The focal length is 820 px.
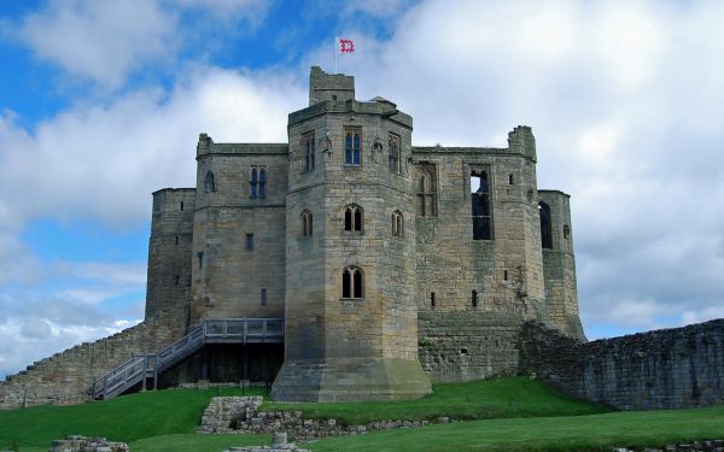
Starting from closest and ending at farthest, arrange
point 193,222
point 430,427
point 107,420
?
point 430,427 → point 107,420 → point 193,222

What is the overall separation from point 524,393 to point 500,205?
414 inches

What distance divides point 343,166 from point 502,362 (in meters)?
11.8

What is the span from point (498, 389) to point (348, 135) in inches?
501

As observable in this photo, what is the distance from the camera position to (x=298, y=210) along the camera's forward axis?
118ft

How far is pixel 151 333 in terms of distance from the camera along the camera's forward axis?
41.1 m

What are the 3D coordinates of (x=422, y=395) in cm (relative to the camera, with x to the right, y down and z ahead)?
(249, 695, 3338)

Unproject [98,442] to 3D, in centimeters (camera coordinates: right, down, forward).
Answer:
(-734, 605, 2275)

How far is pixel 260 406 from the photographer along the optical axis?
1198 inches

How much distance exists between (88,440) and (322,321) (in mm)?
12551

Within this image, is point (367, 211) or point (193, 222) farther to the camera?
point (193, 222)

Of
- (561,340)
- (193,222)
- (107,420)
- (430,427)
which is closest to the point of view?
(430,427)

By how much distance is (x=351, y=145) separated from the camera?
35938 mm

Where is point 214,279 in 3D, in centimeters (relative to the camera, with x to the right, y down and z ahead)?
(-735, 264, 4066)

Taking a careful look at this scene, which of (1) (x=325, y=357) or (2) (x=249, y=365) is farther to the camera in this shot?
(2) (x=249, y=365)

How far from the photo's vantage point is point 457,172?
41.0m

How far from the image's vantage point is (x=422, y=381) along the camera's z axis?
3422cm

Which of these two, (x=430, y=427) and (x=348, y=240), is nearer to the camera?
(x=430, y=427)

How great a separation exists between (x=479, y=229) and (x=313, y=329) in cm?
1164

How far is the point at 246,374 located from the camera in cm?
3966

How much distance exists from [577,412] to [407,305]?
8435 mm

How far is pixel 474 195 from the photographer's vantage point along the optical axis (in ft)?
137

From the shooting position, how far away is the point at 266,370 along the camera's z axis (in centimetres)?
3953
